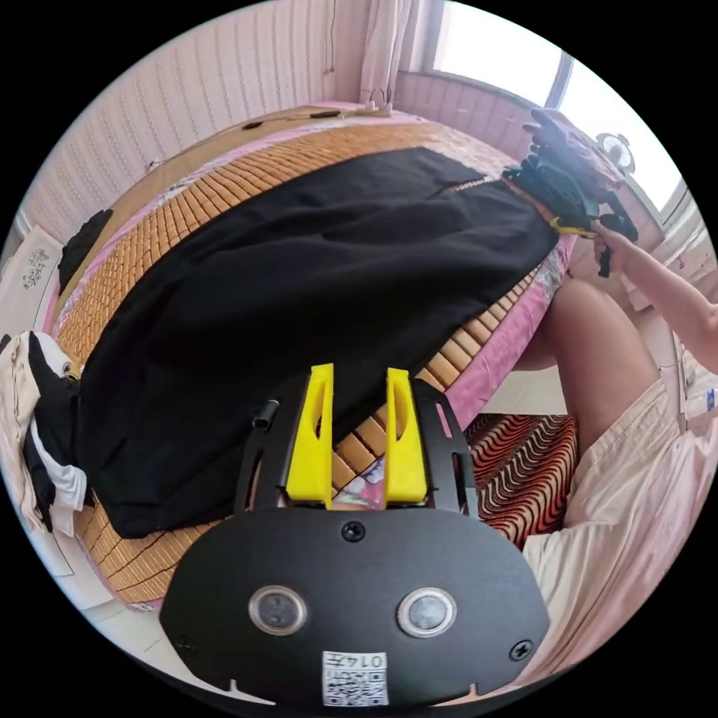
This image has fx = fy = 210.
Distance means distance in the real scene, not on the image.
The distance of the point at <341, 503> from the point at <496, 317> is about 0.284 meters.
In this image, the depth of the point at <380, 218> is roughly 0.270 meters.
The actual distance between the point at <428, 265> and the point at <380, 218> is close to 0.118 meters.
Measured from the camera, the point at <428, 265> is 0.233 meters away.
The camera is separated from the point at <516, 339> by 0.247 meters.
